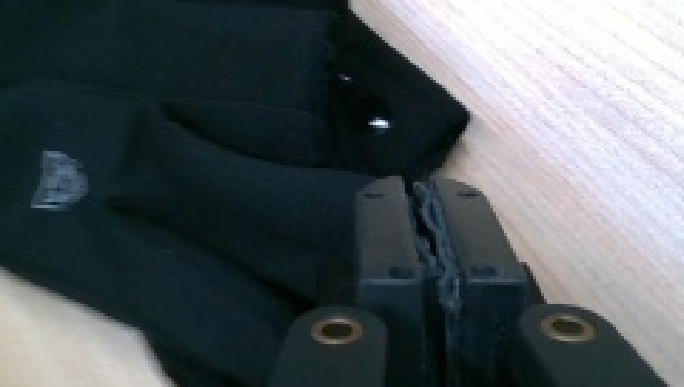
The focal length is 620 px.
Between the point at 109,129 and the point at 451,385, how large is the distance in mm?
126

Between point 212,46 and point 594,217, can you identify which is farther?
point 212,46

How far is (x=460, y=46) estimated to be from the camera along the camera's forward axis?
0.551 ft

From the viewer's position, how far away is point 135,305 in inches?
6.23

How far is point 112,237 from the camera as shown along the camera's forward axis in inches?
6.45

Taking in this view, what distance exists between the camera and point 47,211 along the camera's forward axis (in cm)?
17.1

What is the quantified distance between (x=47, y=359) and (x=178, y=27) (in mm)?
97

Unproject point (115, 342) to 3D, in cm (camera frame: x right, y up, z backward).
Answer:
(-6.0, -4.0, -16.7)

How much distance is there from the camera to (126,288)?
0.525 ft

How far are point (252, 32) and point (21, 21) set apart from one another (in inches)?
2.73

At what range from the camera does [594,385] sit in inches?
2.34

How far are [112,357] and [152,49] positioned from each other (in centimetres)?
8.3

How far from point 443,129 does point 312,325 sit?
0.305 feet

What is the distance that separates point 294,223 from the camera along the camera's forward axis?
0.498 ft

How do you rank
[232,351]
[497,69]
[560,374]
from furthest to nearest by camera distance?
1. [497,69]
2. [232,351]
3. [560,374]

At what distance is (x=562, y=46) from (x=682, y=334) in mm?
77

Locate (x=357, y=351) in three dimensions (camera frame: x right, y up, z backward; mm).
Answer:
(2, -17, -65)

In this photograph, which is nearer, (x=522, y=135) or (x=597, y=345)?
(x=597, y=345)

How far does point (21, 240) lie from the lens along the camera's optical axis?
172 millimetres

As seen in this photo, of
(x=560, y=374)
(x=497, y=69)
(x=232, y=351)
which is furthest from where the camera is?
(x=497, y=69)

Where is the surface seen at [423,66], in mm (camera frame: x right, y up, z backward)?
(22, 35, -169)

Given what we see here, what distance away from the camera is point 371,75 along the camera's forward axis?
0.16 m

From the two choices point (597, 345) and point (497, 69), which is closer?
point (597, 345)
